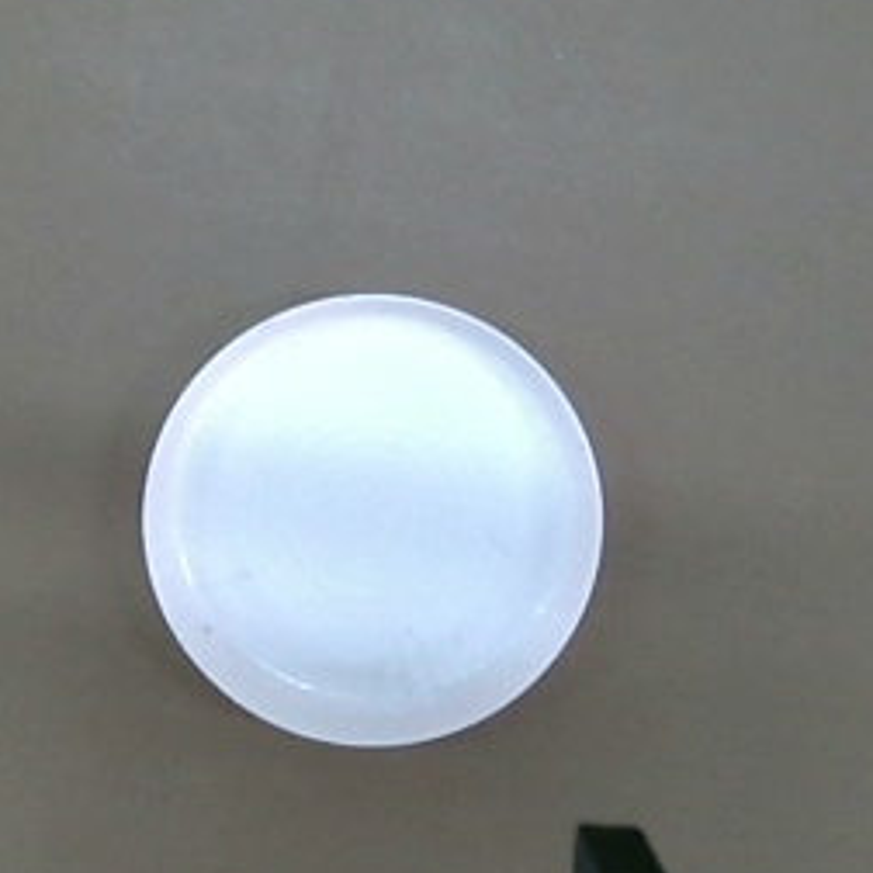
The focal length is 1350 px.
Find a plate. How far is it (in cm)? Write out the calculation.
Location: (368, 493)
Edges: (143, 519), (601, 519)
Apparent size = 601 - 143 = 458 px
Actual size ≈ 18.4 cm
Depth = focal length × actual size / apparent size = 1350 × 18.4 / 458 = 54.2 cm
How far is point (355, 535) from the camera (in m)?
0.55
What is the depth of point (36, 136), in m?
0.55
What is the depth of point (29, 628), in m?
0.57
